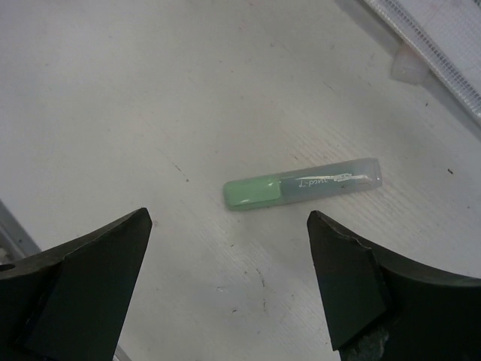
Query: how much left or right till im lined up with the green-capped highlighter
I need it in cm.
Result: 5.1 cm to the right
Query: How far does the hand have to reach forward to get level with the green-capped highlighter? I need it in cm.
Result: 5.9 cm
